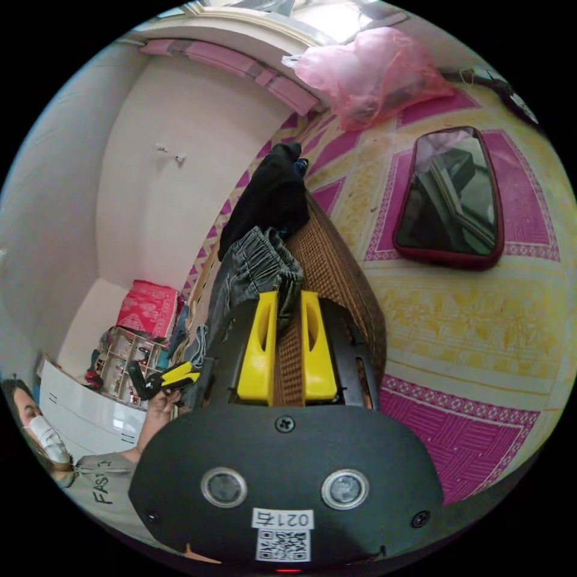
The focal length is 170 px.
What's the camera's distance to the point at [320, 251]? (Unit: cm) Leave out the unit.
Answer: 23
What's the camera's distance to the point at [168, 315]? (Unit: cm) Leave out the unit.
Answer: 237
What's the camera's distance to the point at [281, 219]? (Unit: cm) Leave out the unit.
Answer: 30
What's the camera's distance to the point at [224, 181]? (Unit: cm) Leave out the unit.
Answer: 152
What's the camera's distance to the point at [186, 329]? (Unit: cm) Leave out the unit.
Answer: 86
